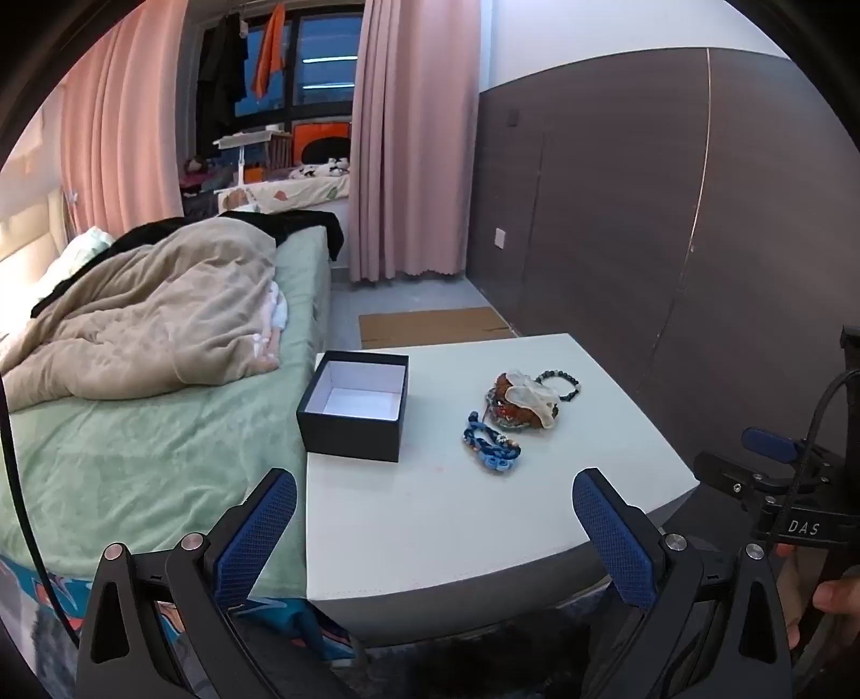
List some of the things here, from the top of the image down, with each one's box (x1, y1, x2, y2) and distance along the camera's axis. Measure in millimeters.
1. black hanging garment: [31, 210, 345, 318], 1121 mm
2. cardboard sheet: [359, 306, 515, 350], 1488 mm
3. black open box: [297, 351, 408, 462], 405 mm
4. blue braided bracelet: [463, 411, 521, 472], 336 mm

